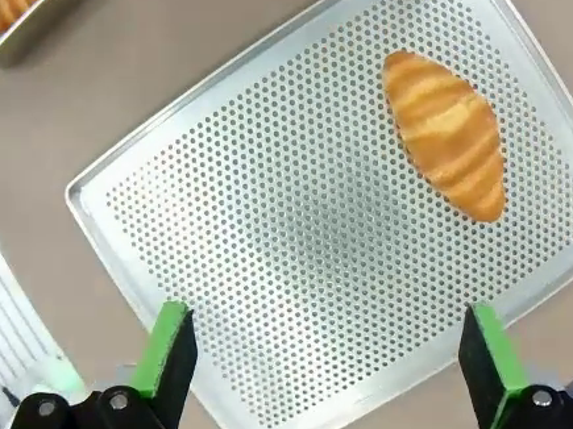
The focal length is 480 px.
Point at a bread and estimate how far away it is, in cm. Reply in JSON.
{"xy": [448, 126], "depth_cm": 32.1}
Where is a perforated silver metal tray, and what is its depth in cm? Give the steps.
Location: (266, 203)
Endpoints: (250, 48), (455, 355)
Apparent size = sqrt((455 - 250)**2 + (355 - 48)**2) = 369 px
Actual size ~ 30.6 cm
Distance from the camera = focal length * actual size / apparent size = 480 * 30.6 / 369 = 39.8 cm
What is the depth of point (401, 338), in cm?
38.0
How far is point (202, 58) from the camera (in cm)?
37.9
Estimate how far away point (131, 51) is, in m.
0.382
